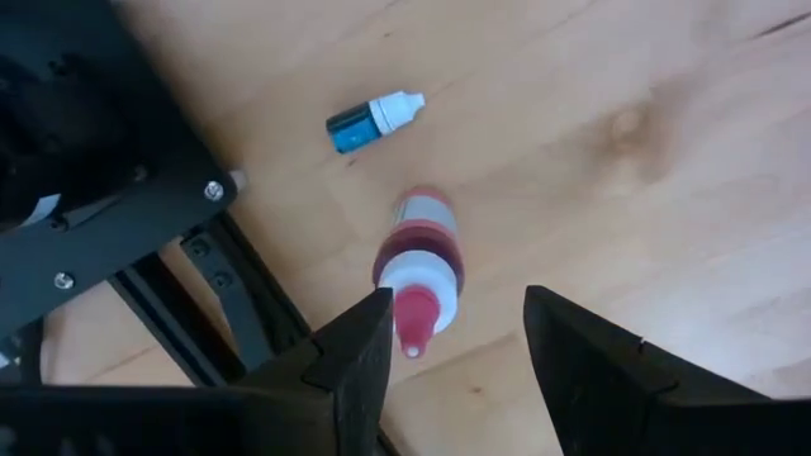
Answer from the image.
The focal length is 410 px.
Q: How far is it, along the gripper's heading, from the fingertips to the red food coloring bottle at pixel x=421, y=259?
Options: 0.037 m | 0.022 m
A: 0.037 m
